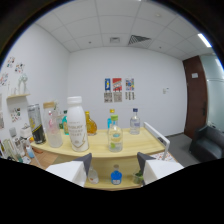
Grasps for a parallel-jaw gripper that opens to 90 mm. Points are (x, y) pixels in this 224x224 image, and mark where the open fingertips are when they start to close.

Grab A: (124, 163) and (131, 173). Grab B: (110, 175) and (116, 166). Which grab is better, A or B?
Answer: B

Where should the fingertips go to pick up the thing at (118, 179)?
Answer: [[108, 173], [124, 172]]

